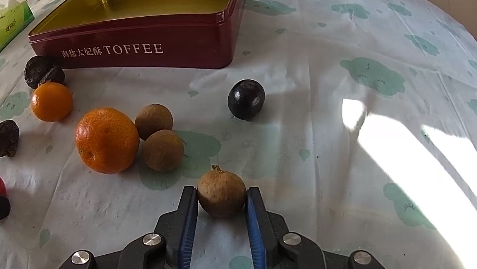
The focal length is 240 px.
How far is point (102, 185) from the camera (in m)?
0.14
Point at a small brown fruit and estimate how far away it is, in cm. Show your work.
Pixel: (220, 189)
Opposite edges: (211, 214), (231, 172)
Size in pixels = √((231 - 211)² + (214 - 172)²) = 47 px
Real size ≈ 2.4 cm
Distance = focal length · real size / size in pixels = 240 · 2.4 / 47 = 12.3 cm
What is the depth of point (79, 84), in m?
0.20
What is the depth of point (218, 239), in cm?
11.7
